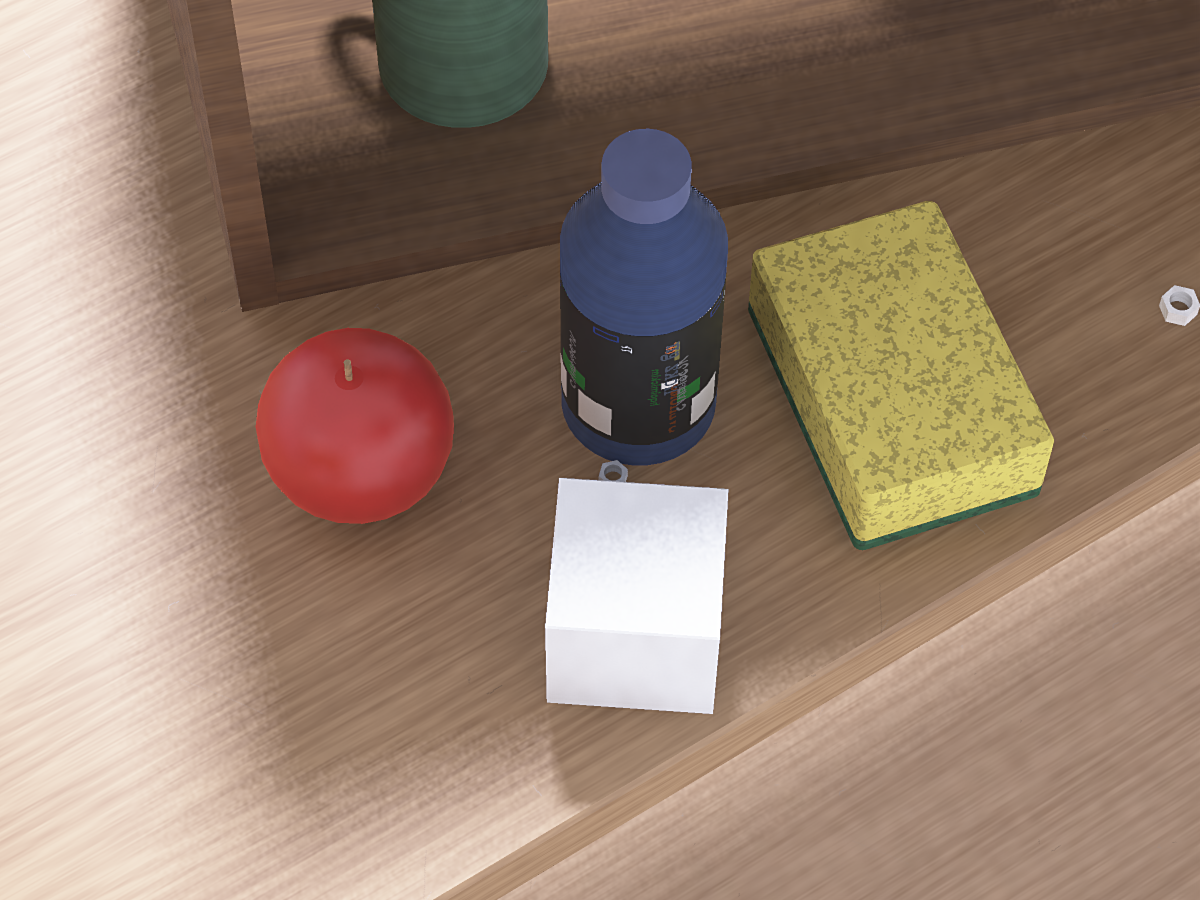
What's the range from the camera to the sponge @ (898, 375)? (in cm) Return JSON.
Answer: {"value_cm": 107}
distance from camera to the spot at pixel (564, 658)? (in cm) Return JSON.
Answer: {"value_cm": 102}
Along the viewing direction, how far away is the block @ (635, 595)? (in cm) Return JSON.
Answer: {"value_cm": 100}
What's the camera's distance to the nut @ (613, 468)? (in cm) Return JSON.
Answer: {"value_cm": 109}
What's the distance to the bottle @ (641, 304) from the camera position? (in cm) Return JSON.
Answer: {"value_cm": 101}
What distance separates the spot at pixel (318, 719) from the camera? (in cm) Return JSON.
Answer: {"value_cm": 104}
Looking at this photo, what's the depth of the spot at pixel (594, 152)? (in cm) Return JSON.
Answer: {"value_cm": 115}
Checking: how far is the spot at pixel (1049, 432) from my camera right now? (in cm) Return JSON.
Answer: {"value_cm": 106}
